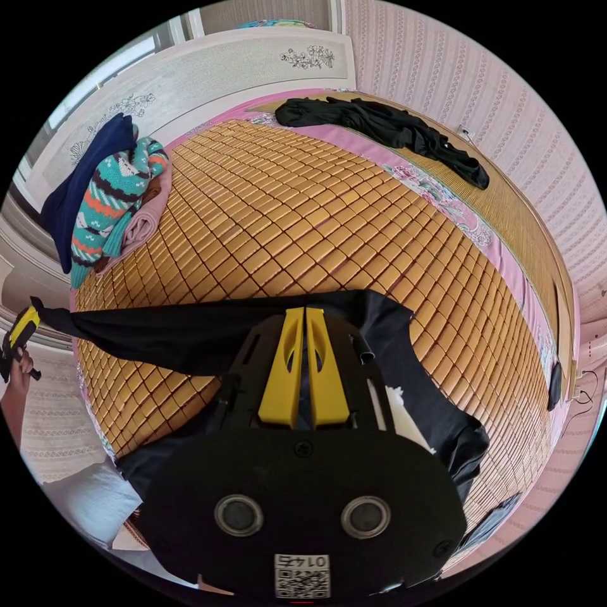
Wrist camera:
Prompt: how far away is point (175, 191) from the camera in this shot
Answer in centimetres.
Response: roughly 30.6 cm

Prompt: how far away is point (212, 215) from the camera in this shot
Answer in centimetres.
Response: roughly 26.9 cm

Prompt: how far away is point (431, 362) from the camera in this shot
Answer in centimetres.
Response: roughly 19.2 cm

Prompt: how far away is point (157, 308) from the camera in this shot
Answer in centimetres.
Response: roughly 22.0 cm

